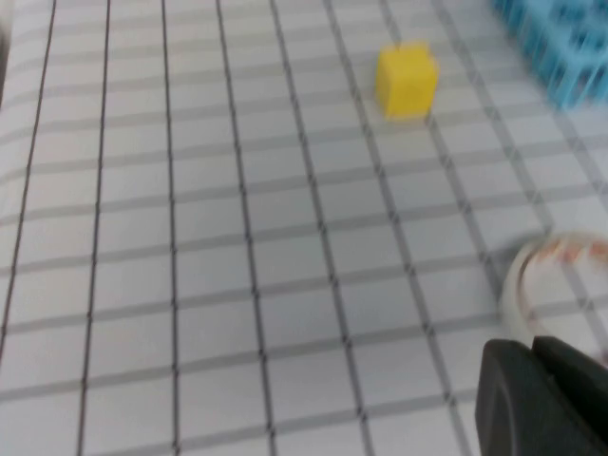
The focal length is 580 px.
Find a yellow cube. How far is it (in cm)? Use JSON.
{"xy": [408, 70], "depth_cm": 42.4}
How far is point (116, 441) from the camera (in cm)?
29.8
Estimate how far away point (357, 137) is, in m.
0.437
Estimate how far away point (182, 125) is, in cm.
44.3
